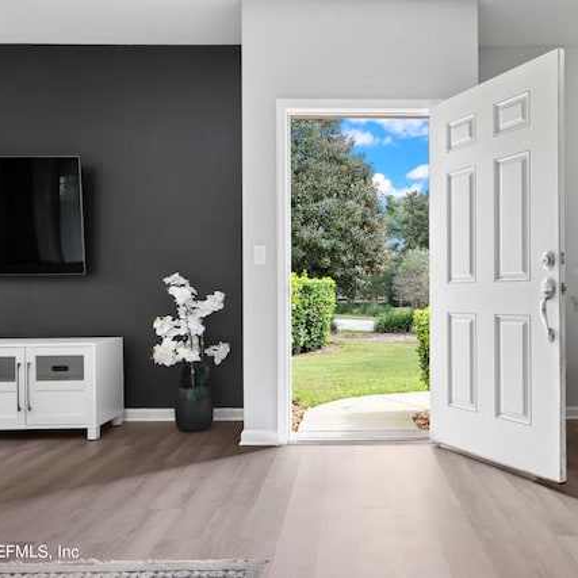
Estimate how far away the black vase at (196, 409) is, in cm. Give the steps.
Edge pixels: (194, 387), (194, 432)
Physical size ≈ 30.4 cm
Size in the image = 432 - 387 = 45 px
Focal length ≈ 610 px
Distance = focal length * physical size / size in the image = 610 * 30.4 / 45 = 412.1 cm
